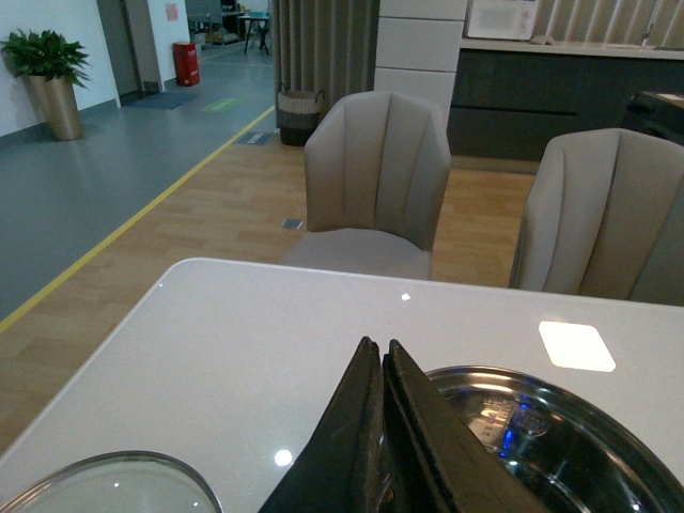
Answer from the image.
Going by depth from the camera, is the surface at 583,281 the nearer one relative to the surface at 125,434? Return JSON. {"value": false}
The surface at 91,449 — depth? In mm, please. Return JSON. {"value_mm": 458}
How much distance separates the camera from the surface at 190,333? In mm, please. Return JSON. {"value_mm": 624}
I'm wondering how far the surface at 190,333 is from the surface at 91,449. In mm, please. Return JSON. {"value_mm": 200}
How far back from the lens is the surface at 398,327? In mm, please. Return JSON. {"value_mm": 645}
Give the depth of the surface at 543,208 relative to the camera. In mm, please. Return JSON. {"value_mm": 994}
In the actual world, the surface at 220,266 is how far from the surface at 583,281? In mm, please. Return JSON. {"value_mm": 915}
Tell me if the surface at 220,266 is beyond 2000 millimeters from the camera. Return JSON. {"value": false}
